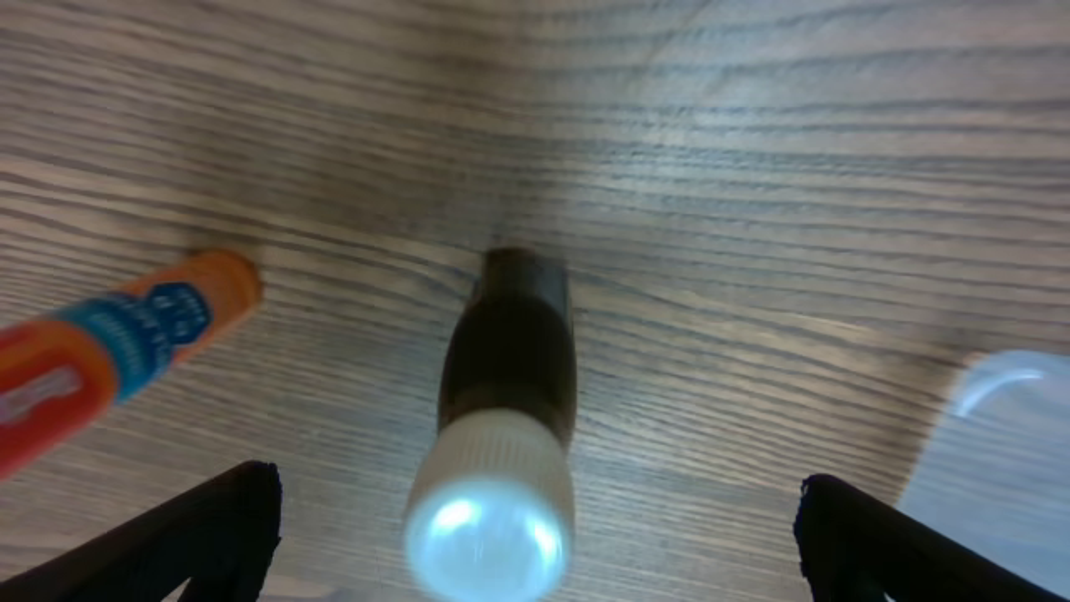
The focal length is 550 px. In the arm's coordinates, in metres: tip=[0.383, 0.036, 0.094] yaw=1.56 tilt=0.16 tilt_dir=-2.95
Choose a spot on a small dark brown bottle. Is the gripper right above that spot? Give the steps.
Small dark brown bottle: at (489, 512)
Where the gripper would land: (532, 494)
Error right in the picture ≈ -0.006 m
Error up in the picture ≈ 0.003 m
Picture right, in the arm's axes = (cos(yaw), sin(yaw)) = (cos(1.56), sin(1.56)) = (0.011, 1.000)
Picture up, in the arm's axes = (-sin(yaw), cos(yaw)) = (-1.000, 0.011)
Move = error right × picture right + error up × picture up = -0.006 × (0.011, 1.000) + 0.003 × (-1.000, 0.011) = (-0.003, -0.006) m
New position = tip + move = (0.383, 0.036) + (-0.003, -0.006) = (0.380, 0.030) m
Distance to move = √((-0.003)² + (-0.006)²) = 0.007 m
Lined up (within 0.02 m)? 0.007 < 0.02, so yes
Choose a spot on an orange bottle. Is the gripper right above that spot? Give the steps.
Orange bottle: at (84, 357)
Where the gripper would land: (532, 494)
Error right in the picture ≈ -0.104 m
Error up in the picture ≈ 0.011 m
Picture right, in the arm's axes = (cos(yaw), sin(yaw)) = (cos(1.56), sin(1.56)) = (0.011, 1.000)
Picture up, in the arm's axes = (-sin(yaw), cos(yaw)) = (-1.000, 0.011)
Move = error right × picture right + error up × picture up = -0.104 × (0.011, 1.000) + 0.011 × (-1.000, 0.011) = (-0.012, -0.104) m
New position = tip + move = (0.383, 0.036) + (-0.012, -0.104) = (0.371, -0.068) m
Distance to move = √((-0.012)² + (-0.104)²) = 0.105 m
Lined up (within 0.02 m)? 0.105 ≥ 0.02, so no
